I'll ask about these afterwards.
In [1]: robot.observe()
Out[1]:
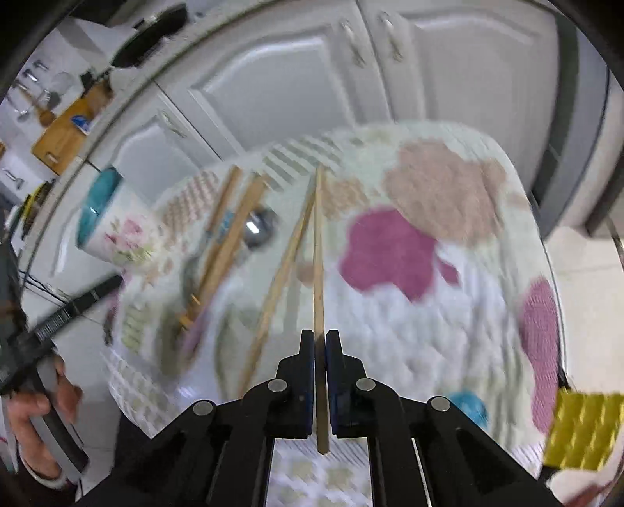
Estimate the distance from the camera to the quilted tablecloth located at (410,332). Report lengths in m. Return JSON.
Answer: {"result_m": 0.142}
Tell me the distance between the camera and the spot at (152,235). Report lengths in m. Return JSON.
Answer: {"result_m": 0.273}
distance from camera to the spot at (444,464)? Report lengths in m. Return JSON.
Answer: {"result_m": 0.041}
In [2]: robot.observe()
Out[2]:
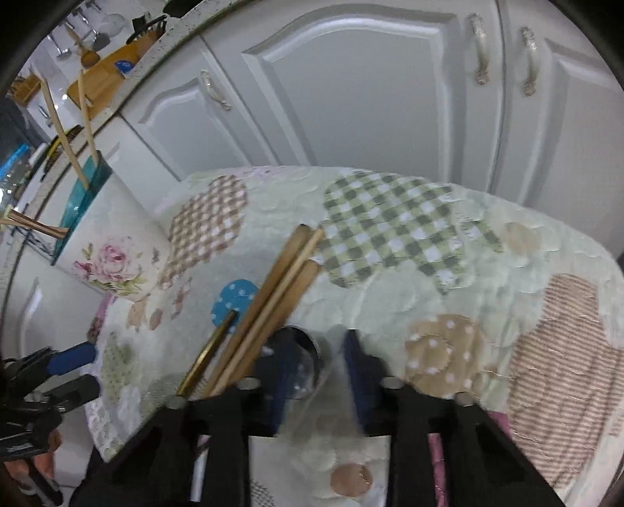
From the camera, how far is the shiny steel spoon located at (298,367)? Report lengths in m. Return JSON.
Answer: {"result_m": 0.099}
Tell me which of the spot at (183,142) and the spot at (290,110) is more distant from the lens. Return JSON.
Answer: {"result": "spot at (183,142)"}
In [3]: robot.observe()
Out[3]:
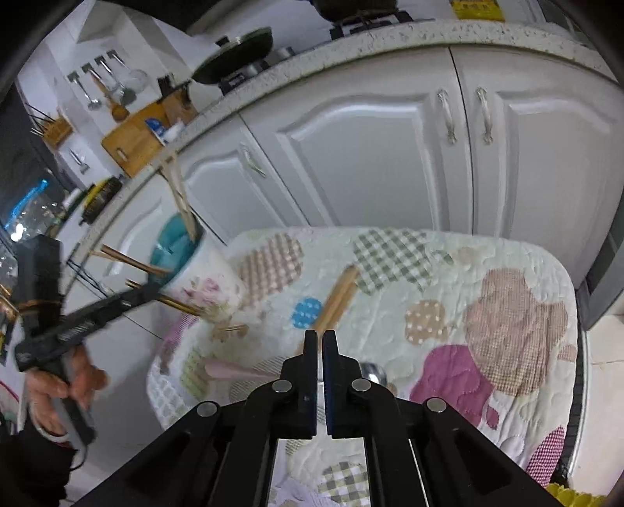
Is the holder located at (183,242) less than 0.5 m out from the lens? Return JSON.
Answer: {"result": true}
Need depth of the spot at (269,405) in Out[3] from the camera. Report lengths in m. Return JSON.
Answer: {"result_m": 0.068}
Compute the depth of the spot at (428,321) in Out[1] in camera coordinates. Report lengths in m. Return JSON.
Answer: {"result_m": 0.140}
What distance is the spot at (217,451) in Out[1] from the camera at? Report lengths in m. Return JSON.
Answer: {"result_m": 0.054}
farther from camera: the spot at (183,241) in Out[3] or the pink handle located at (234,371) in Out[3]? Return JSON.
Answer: {"result": "spot at (183,241) in Out[3]"}
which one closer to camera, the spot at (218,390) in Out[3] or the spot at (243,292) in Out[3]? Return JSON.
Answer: {"result": "spot at (218,390) in Out[3]"}
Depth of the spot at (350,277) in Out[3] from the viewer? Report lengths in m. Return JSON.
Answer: {"result_m": 0.285}
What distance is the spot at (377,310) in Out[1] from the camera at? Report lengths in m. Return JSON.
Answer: {"result_m": 0.156}
